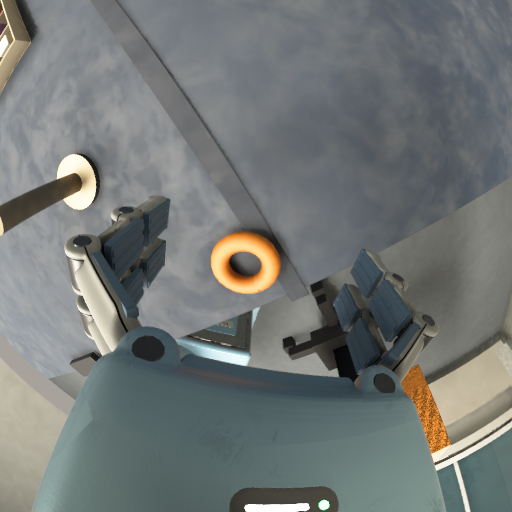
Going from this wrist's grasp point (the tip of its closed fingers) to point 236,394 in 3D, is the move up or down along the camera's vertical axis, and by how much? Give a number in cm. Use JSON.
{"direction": "down", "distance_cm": 2.7}

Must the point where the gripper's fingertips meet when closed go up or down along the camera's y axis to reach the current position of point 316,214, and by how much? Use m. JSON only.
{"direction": "up", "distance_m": 0.043}

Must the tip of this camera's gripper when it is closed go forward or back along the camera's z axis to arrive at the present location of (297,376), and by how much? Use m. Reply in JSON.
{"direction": "back", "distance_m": 0.093}

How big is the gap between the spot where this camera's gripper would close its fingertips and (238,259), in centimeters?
12.3

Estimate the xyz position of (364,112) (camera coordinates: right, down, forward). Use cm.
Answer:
(10.3, -13.6, 18.5)

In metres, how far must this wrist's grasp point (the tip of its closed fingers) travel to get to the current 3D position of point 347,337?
0.073

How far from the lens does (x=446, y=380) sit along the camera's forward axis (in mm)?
1441

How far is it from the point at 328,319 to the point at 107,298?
1140mm

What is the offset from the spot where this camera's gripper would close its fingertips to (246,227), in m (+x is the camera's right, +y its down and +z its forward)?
(-0.013, -0.030, 0.098)

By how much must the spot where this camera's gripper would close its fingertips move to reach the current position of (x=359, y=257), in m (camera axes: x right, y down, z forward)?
(0.063, 0.001, -0.006)

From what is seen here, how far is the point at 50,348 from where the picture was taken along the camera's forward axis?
1.379ft

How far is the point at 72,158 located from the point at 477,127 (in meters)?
0.474

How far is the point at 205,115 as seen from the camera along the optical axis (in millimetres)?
195

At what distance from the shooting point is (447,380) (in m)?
1.434

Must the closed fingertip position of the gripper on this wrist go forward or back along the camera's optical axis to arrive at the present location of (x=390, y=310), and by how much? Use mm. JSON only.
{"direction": "back", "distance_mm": 47}

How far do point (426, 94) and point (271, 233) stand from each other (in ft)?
0.756

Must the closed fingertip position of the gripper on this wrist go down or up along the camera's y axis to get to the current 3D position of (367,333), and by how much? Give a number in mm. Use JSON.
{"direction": "down", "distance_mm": 41}

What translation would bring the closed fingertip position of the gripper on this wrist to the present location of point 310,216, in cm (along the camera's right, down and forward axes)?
(5.3, -4.1, 9.2)

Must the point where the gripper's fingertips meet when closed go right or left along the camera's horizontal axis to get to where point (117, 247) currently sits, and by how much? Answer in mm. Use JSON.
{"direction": "left", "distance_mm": 56}

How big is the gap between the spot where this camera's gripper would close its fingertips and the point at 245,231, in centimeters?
10.8
